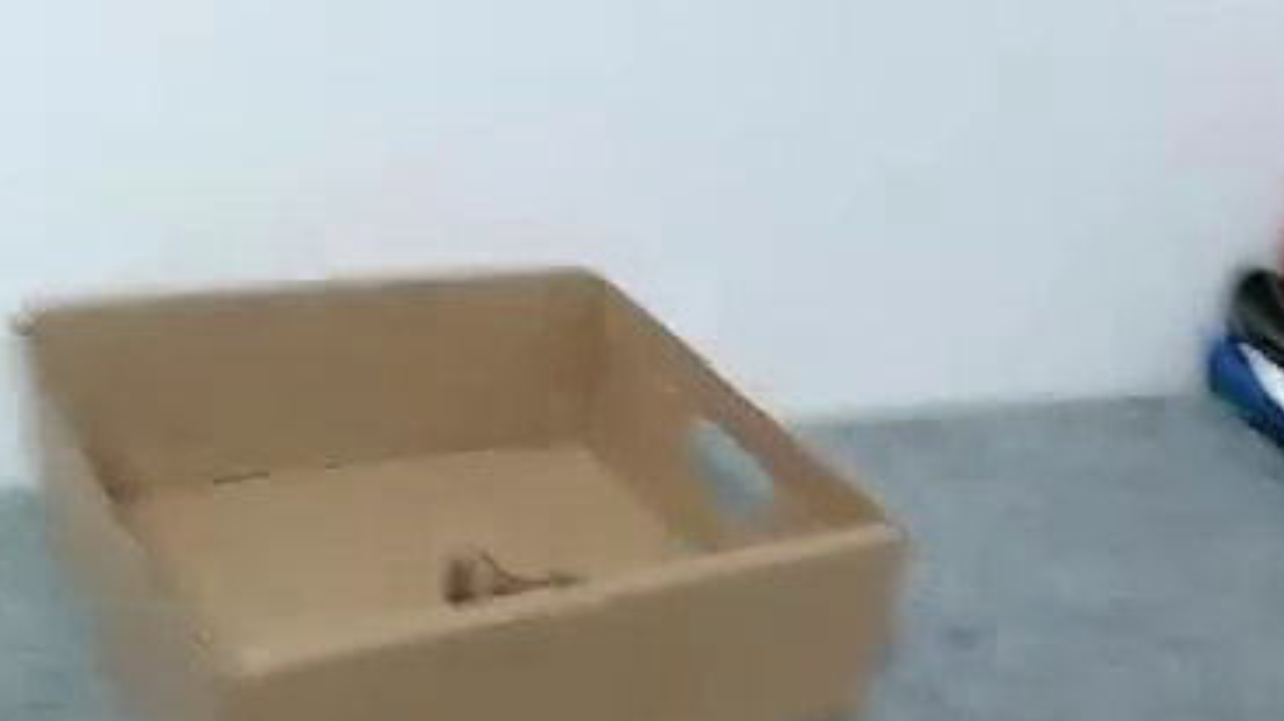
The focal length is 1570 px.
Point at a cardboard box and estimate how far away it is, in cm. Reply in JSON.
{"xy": [320, 463], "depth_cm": 53.4}
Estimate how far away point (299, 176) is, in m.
0.505
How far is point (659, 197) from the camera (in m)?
0.574
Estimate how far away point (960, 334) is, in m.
0.683
